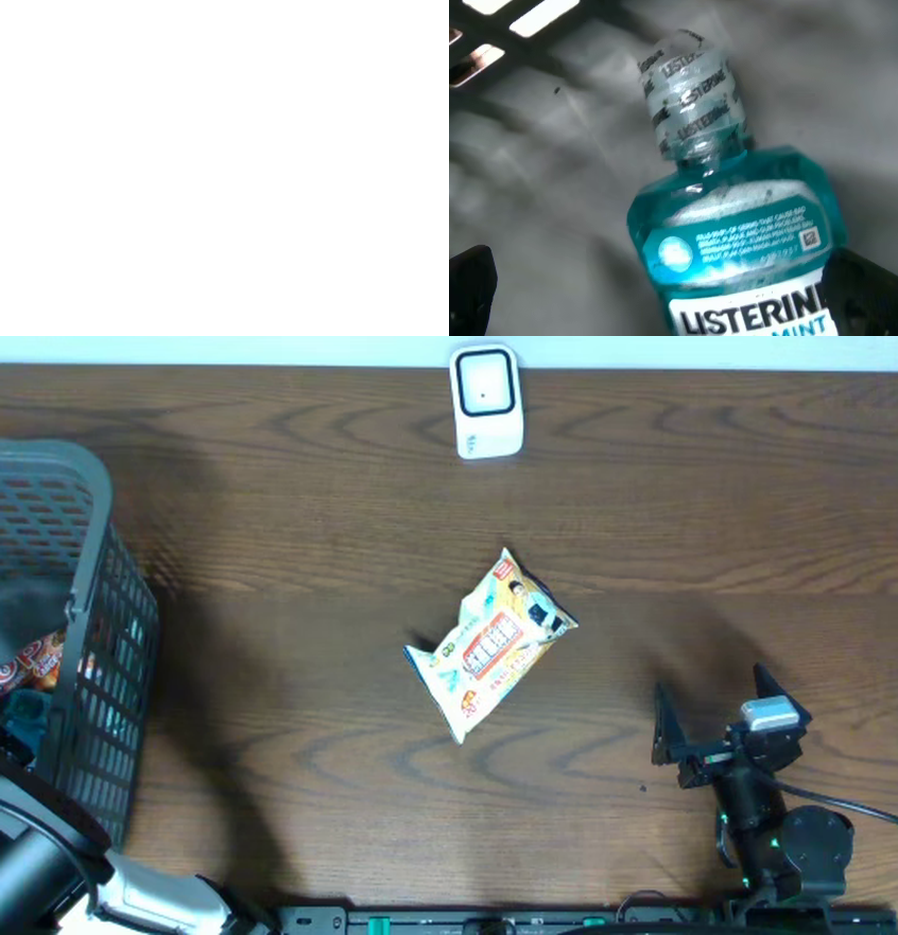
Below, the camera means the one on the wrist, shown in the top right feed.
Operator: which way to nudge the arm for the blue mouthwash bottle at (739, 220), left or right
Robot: Right, I think.
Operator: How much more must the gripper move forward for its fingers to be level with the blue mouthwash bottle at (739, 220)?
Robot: The blue mouthwash bottle at (739, 220): 1.4 centimeters.
